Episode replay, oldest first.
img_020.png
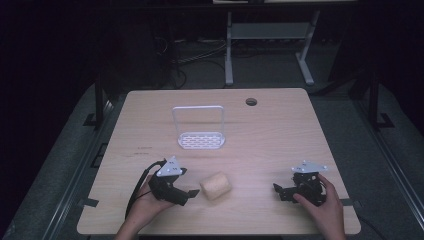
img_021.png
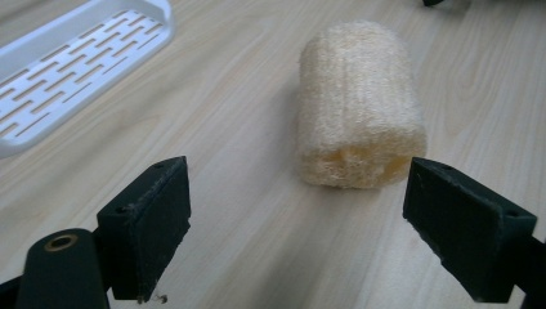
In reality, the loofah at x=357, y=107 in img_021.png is 5 centimeters wide.
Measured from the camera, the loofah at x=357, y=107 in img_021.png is 12 centimeters away.
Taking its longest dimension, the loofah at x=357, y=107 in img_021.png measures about 9 centimeters.
